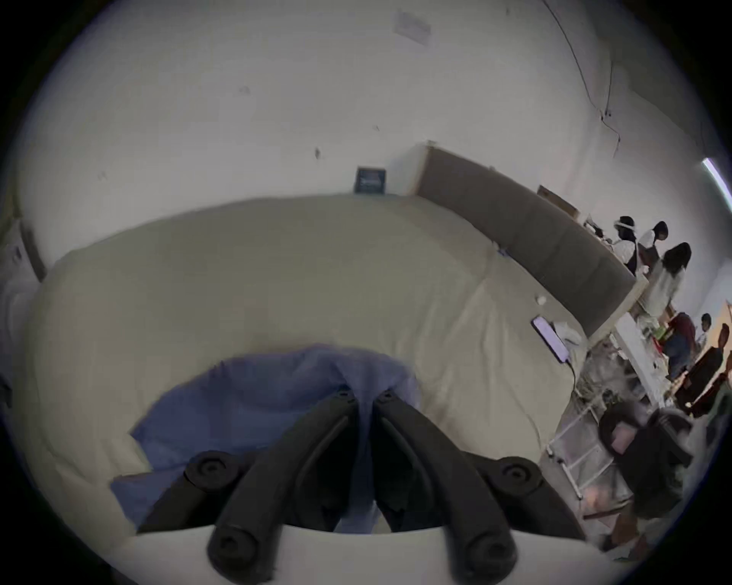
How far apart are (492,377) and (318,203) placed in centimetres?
81.9

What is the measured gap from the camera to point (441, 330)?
1.418 ft

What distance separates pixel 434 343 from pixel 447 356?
1.48 inches

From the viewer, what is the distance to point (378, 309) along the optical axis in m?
0.437

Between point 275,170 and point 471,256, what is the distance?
85.3cm

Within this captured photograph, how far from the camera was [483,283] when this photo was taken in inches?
23.15

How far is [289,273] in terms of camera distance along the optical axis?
1.515 ft

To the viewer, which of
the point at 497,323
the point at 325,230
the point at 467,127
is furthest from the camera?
the point at 467,127

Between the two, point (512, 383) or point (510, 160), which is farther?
point (510, 160)

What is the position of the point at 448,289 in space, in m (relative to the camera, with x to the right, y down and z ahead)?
(0.211, -0.010, 0.533)

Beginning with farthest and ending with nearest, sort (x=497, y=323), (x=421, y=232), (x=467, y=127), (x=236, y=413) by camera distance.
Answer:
1. (x=467, y=127)
2. (x=421, y=232)
3. (x=497, y=323)
4. (x=236, y=413)

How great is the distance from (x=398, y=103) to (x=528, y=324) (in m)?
1.121

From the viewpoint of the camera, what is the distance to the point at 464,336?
433 mm

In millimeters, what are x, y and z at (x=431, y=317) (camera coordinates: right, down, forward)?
(139, 52, 451)

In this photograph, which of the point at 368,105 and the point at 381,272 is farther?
the point at 368,105

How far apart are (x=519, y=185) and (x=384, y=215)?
1.837ft

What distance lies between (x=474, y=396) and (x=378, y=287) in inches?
11.99

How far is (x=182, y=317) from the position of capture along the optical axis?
0.309m

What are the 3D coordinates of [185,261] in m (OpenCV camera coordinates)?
(-0.457, -0.081, 0.418)

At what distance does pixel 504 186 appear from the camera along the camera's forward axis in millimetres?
675

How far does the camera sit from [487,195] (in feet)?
2.448

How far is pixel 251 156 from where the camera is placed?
26.73 inches

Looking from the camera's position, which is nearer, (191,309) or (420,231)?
(191,309)
